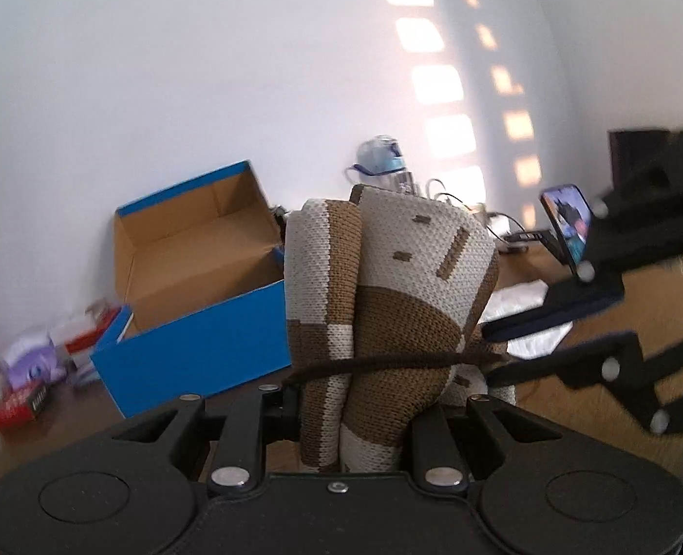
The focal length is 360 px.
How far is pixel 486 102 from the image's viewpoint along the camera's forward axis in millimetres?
828

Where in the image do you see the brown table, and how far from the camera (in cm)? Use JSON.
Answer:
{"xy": [573, 401], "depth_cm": 24.2}

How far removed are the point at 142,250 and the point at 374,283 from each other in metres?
0.69

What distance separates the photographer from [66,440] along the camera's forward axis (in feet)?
1.16

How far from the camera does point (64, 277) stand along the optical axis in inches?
23.12

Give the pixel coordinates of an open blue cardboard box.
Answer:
(198, 304)

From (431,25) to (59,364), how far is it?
1.12 metres

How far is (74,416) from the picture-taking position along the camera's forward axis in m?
0.41

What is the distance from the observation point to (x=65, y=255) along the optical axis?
579mm

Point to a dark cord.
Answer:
(393,365)

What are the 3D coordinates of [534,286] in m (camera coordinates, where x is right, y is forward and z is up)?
(0.262, 0.444, -0.011)

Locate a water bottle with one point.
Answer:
(383, 158)

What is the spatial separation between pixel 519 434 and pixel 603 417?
22.2cm

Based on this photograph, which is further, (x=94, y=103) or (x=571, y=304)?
(x=94, y=103)

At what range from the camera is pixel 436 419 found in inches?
3.17

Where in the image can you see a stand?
(553,246)

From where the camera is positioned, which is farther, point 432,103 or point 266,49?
point 432,103

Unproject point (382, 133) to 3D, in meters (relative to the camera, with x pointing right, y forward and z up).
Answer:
(0.090, 0.756, 0.317)

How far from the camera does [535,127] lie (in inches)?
35.52

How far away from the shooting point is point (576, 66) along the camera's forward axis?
33.62 inches

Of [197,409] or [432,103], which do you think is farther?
[432,103]

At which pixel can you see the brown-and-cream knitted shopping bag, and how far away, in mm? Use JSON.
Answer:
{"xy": [378, 314], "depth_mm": 83}

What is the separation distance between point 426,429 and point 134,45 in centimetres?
80.1
